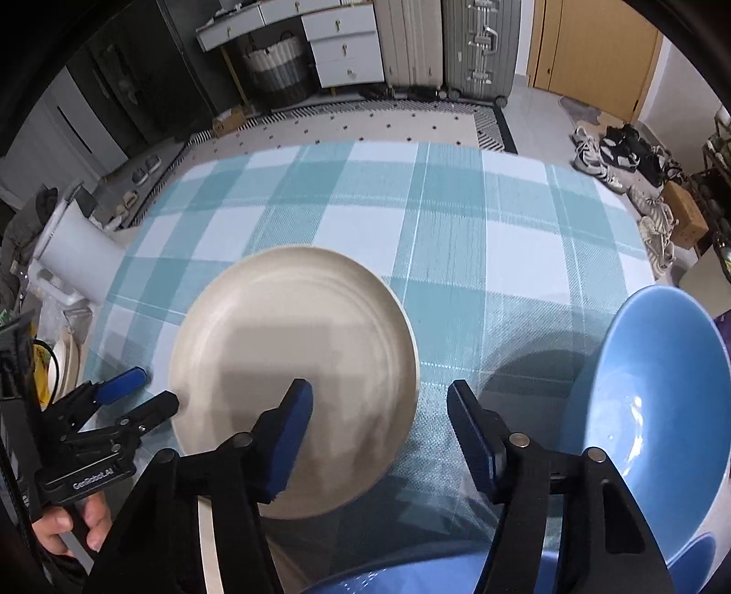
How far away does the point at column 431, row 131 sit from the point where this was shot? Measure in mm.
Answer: 1082 millimetres or so.
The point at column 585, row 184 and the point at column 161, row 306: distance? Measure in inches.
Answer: I'd say 21.6 inches.
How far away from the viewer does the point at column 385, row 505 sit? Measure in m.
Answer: The depth is 0.165 metres.
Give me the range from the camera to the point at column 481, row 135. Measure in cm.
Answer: Maybe 104.7 centimetres.
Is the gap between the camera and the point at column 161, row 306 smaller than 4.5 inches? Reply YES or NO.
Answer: NO.
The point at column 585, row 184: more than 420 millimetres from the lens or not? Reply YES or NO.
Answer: NO.
